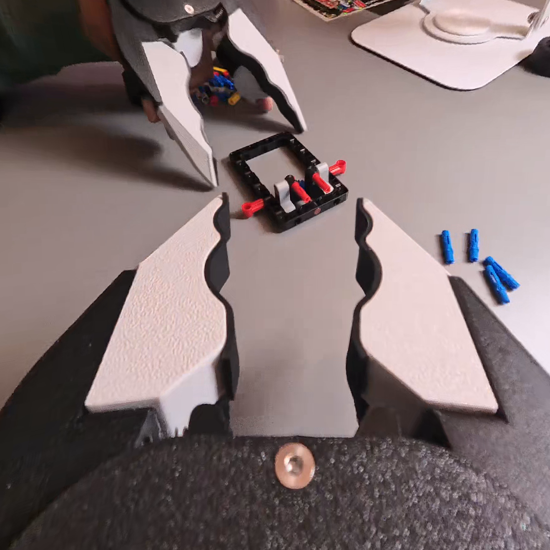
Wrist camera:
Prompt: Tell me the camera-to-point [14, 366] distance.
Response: 20.2 centimeters.

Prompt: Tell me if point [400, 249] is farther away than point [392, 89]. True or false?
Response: False.

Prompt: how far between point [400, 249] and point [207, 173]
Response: 17.9 centimeters.

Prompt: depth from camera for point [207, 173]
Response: 24.0 centimeters.

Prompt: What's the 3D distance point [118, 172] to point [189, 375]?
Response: 25.1 centimeters.

